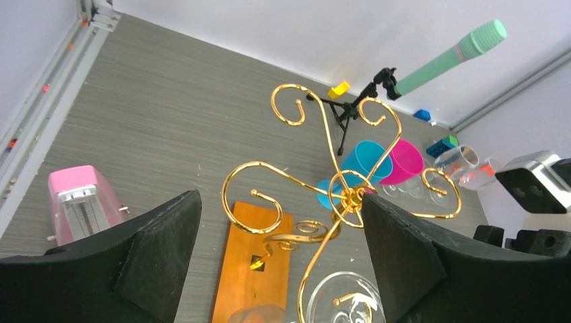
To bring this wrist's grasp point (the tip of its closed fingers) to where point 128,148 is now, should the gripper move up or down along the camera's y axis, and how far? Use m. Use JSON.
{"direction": "up", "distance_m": 0.044}

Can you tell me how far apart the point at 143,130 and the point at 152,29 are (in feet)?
0.98

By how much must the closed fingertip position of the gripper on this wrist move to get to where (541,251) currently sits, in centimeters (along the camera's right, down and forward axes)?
(16.1, 3.7, 2.8)

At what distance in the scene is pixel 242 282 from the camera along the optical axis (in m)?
0.48

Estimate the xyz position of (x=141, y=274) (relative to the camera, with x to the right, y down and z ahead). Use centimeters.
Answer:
(-4.4, 3.5, 8.9)

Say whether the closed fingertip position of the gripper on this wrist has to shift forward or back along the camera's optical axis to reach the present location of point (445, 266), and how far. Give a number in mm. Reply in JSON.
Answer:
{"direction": "back", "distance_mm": 77}

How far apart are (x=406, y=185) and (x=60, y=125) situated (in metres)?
0.80

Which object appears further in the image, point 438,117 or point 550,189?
point 438,117

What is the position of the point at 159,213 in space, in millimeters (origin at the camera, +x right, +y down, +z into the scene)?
(-47, 19, 109)

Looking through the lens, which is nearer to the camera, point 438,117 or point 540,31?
point 540,31

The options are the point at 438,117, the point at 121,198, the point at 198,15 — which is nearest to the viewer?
the point at 121,198

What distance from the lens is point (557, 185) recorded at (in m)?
0.20

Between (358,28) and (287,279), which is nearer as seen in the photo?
(287,279)

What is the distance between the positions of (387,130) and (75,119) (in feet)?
2.57

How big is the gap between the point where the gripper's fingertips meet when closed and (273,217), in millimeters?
425

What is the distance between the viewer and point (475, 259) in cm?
6.2

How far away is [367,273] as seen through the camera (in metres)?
0.61

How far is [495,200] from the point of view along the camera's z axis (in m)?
0.89

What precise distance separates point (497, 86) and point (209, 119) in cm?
89.5

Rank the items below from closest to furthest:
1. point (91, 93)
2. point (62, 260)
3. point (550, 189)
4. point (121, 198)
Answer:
point (62, 260), point (550, 189), point (121, 198), point (91, 93)

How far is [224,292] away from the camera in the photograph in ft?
1.52

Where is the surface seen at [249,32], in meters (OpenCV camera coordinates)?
(-0.093, -0.336, 0.751)

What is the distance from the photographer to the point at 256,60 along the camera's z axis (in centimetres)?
80.0

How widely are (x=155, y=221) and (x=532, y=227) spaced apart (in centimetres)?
25.9

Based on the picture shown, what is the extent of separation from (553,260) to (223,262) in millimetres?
490

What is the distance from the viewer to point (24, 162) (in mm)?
463

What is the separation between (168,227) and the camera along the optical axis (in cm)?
10.8
